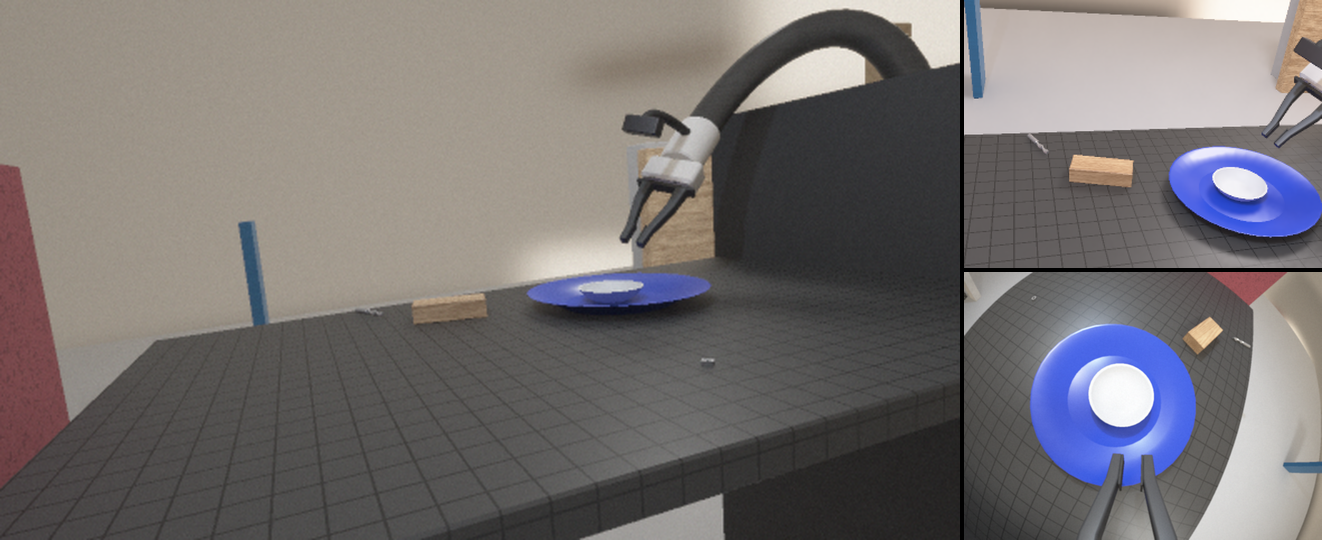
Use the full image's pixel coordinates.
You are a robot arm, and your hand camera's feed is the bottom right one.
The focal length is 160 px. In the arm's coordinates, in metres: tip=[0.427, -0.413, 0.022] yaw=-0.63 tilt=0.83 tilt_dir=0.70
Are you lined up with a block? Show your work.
Block: pixel (1202, 335)
Spot straight below the gripper: (1122, 452)
Error right in the picture: about 0.136 m
Error up in the picture: about 0.211 m
Picture right, in the arm's axes = (cos(yaw), sin(yaw)) = (cos(-0.63), sin(-0.63)) = (0.808, -0.589)
Picture up, in the arm's axes = (-sin(yaw), cos(yaw)) = (0.589, 0.808)
Move = error right * picture right + error up * picture up = 0.136 * (0.808, -0.589) + 0.211 * (0.589, 0.808) = (0.234, 0.090) m
New position = tip + move = (0.427, -0.413) + (0.234, 0.090) = (0.661, -0.323) m
Length of the move = sqrt(0.234^2 + 0.090^2) = 0.251 m
Lined up (within 0.02 m)? 0.251 >= 0.02, so no
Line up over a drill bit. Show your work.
Drill bit: pixel (1241, 342)
Spot straight below the gripper: (1122, 452)
Error right in the picture: about 0.291 m
Error up in the picture: about 0.261 m
Picture right, in the arm's axes = (cos(yaw), sin(yaw)) = (cos(-0.63), sin(-0.63)) = (0.808, -0.589)
Picture up, in the arm's axes = (-sin(yaw), cos(yaw)) = (0.589, 0.808)
Move = error right * picture right + error up * picture up = 0.291 * (0.808, -0.589) + 0.261 * (0.589, 0.808) = (0.389, 0.039) m
New position = tip + move = (0.427, -0.413) + (0.389, 0.039) = (0.816, -0.374) m
Length of the move = sqrt(0.389^2 + 0.039^2) = 0.391 m
Lined up before moving (within 0.02 m)? 0.391 >= 0.02, so no
